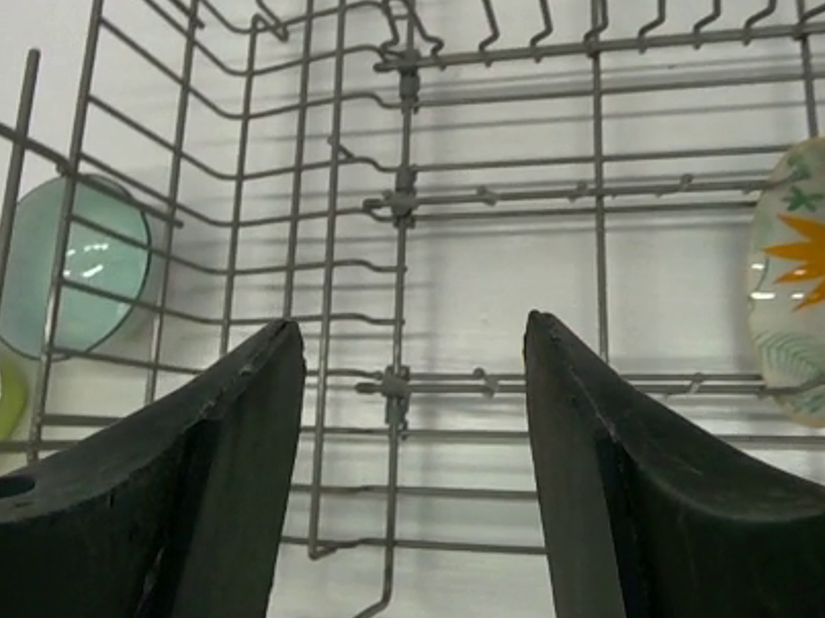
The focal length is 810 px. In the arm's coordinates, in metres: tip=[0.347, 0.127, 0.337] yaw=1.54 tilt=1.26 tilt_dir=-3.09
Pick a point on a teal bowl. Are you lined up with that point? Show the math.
Teal bowl: at (113, 260)
Spot straight below the gripper: (568, 464)
Error right in the image ≈ -0.273 m
Error up in the image ≈ 0.129 m
Image right, in the arm's axes = (cos(yaw), sin(yaw)) = (cos(1.54), sin(1.54)) = (0.031, 1.000)
Image up, in the arm's axes = (-sin(yaw), cos(yaw)) = (-1.000, 0.031)
Move = error right × image right + error up × image up = -0.273 × (0.031, 1.000) + 0.129 × (-1.000, 0.031) = (-0.137, -0.269) m
Target = tip + move = (0.347, 0.127) + (-0.137, -0.269) = (0.210, -0.142) m
Distance to move = √((-0.137)² + (-0.269)²) = 0.302 m
Lined up (within 0.02 m)? 0.302 ≥ 0.02, so no
